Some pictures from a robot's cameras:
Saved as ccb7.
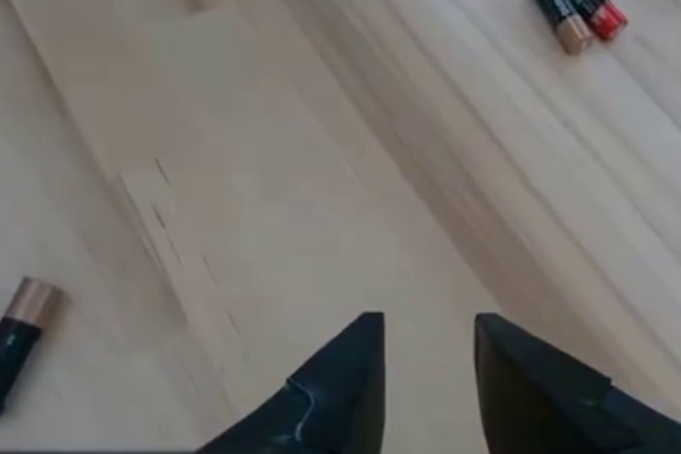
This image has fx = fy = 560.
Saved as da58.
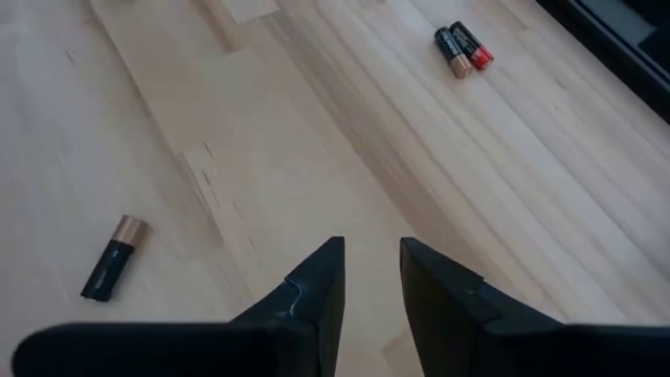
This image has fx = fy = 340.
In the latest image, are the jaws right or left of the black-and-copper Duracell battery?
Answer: right
